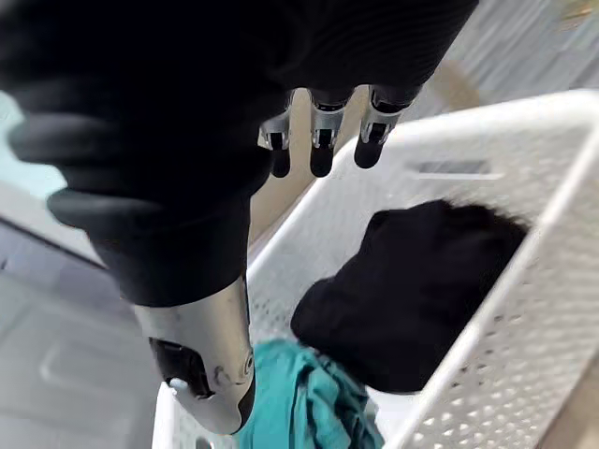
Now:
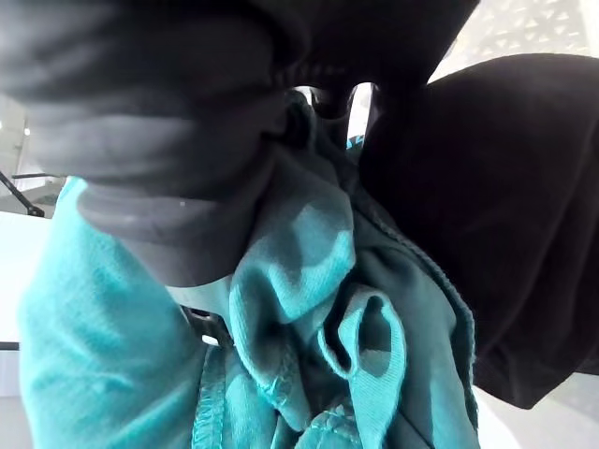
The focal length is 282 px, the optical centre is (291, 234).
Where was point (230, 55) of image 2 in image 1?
on the gripper
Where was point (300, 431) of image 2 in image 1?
out of view
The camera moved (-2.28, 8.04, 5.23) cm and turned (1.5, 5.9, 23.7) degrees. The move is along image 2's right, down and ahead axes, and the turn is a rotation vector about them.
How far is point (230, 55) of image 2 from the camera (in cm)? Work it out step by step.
Same point in image 1: it moves with the camera, so can't triangulate
Depth by eye ≈ 4.4 cm
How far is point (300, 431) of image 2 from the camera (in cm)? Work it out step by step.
Same point in image 1: out of view, so can't triangulate
Depth by eye ≈ 8.2 cm
